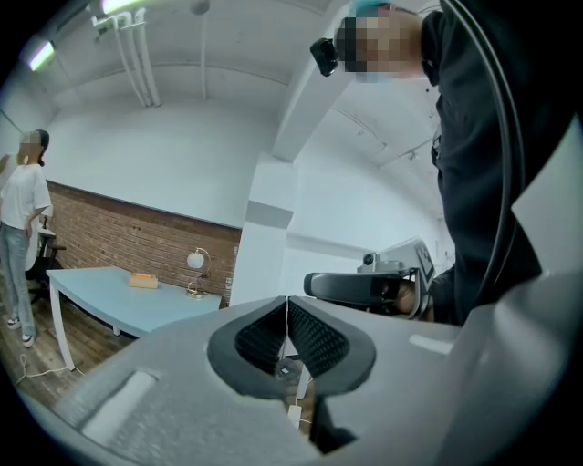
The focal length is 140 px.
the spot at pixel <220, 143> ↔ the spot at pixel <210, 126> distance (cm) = 32
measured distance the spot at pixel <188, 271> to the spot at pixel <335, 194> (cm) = 189
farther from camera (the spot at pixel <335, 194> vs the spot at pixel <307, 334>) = spot at pixel <335, 194>
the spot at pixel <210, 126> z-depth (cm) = 124
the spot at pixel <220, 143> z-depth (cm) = 126
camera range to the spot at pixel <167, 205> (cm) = 99
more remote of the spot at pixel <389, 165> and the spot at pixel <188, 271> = spot at pixel <389, 165>
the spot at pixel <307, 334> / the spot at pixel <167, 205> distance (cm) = 150
